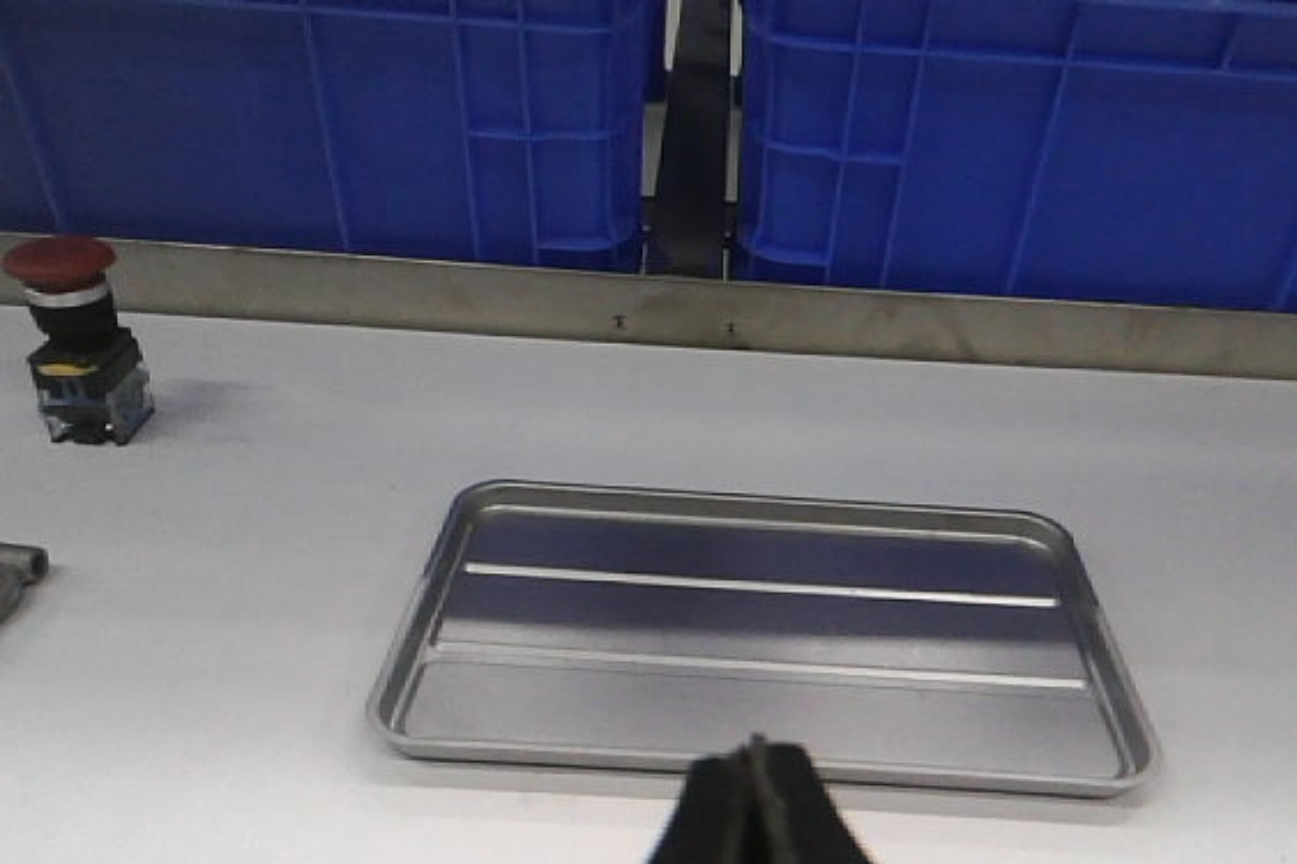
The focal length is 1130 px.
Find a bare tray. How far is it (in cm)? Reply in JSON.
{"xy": [413, 667], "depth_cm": 36.3}
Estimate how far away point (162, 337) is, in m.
0.553
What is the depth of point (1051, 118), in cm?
51.6
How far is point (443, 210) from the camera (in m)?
0.555
